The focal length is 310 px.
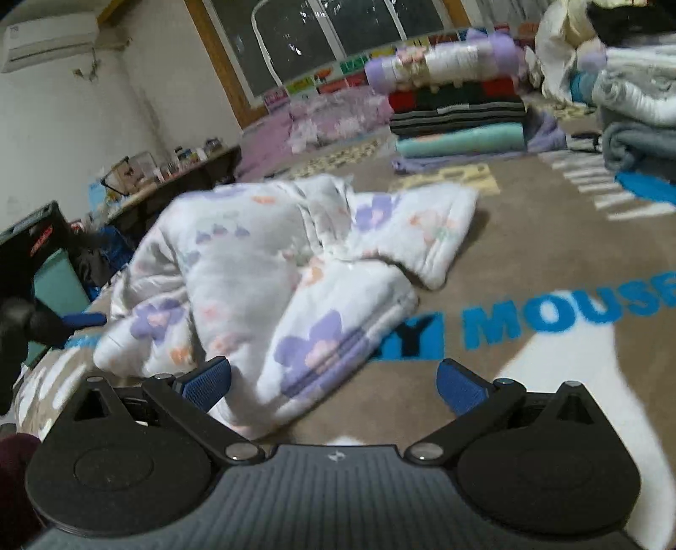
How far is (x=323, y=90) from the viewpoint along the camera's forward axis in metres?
1.566

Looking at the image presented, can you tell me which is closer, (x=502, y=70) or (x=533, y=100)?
(x=502, y=70)

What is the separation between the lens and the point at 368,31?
4.318ft

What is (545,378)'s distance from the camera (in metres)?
0.114

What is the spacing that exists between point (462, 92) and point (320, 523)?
18.66 inches

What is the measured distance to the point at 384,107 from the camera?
126.0 cm

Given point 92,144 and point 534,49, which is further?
point 92,144

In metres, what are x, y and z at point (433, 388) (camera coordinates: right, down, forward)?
(0.047, 0.049, 0.140)

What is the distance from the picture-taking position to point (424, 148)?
0.424 m

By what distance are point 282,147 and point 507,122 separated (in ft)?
4.376

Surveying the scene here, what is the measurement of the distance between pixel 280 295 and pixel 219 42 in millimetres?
2230

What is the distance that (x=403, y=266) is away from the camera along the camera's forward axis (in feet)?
0.698

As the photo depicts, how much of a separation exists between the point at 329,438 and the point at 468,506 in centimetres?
11.0

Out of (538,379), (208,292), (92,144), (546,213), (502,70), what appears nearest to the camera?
(538,379)

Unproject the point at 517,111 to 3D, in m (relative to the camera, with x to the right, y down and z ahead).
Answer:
(0.251, -0.238, 0.327)

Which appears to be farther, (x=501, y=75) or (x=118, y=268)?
(x=118, y=268)

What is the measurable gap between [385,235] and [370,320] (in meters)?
0.081

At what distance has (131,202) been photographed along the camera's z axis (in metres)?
1.193

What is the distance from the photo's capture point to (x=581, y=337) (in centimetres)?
11.8

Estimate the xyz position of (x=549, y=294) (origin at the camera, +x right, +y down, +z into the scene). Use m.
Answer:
(0.124, 0.005, 0.151)

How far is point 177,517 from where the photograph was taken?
3.5cm

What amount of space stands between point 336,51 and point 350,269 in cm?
181.3

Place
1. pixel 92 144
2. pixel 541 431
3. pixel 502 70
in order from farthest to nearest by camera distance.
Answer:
pixel 92 144 > pixel 502 70 > pixel 541 431
